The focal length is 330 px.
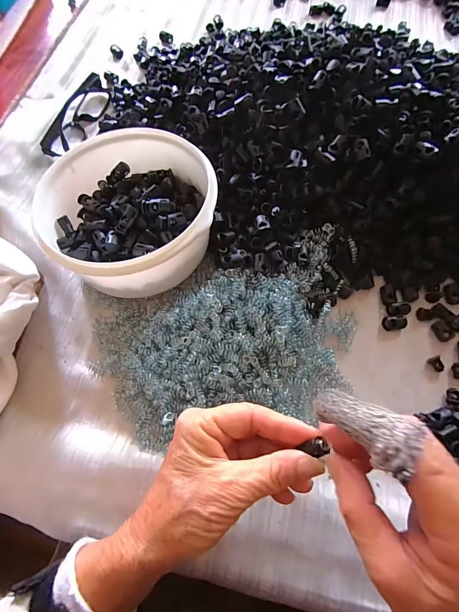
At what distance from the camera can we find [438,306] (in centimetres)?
34.4

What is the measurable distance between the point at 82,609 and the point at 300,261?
0.294m

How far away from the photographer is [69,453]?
271 millimetres

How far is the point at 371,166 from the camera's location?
323mm

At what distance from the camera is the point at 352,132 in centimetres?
32.0

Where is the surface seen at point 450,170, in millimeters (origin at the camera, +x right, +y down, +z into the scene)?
(204, -127, 325)

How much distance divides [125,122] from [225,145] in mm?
147

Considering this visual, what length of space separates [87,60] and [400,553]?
2.088 feet

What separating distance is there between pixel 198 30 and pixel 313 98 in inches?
12.57

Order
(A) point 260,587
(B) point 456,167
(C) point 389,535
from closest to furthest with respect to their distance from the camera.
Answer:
(C) point 389,535, (A) point 260,587, (B) point 456,167

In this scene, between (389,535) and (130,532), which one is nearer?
(389,535)

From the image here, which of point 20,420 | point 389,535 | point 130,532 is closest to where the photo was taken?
point 389,535

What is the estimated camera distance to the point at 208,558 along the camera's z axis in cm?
25.8

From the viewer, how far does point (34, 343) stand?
12.56 inches

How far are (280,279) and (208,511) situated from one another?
0.197 metres

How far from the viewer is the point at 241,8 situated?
532mm

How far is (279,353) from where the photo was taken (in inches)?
12.00

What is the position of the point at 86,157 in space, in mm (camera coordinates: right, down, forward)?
(-146, -150, 326)

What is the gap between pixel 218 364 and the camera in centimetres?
29.5

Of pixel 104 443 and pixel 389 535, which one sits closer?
pixel 389 535

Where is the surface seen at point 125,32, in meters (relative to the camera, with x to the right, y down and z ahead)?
(-0.162, -0.420, 0.499)

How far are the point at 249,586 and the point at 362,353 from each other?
0.215 metres

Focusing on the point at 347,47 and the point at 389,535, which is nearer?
the point at 389,535
